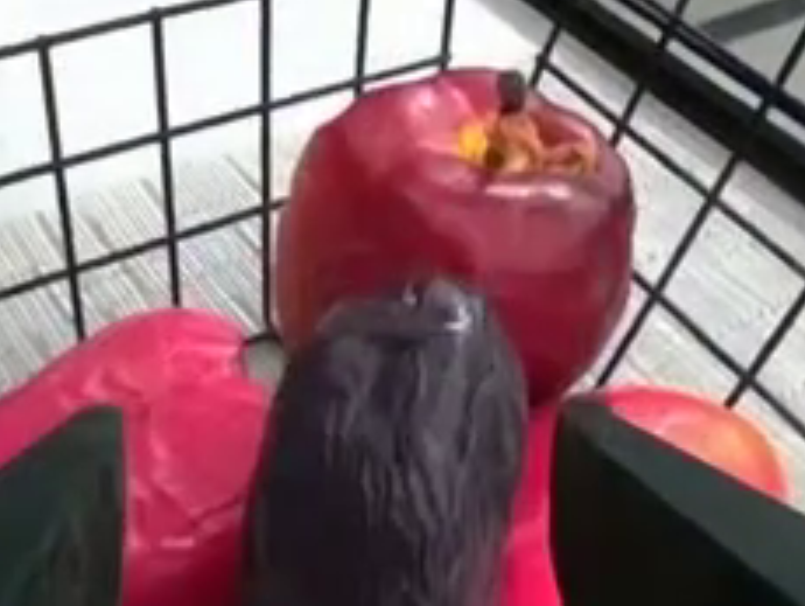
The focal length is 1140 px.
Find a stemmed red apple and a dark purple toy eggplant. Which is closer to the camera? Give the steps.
Stemmed red apple: at (456, 208), depth ≈ 21.1 cm
Dark purple toy eggplant: at (365, 523), depth ≈ 15.0 cm
Depths: 15.0 < 21.1
Closer: dark purple toy eggplant
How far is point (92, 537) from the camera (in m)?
0.087
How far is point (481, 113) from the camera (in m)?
0.230
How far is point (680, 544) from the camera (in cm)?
7.9
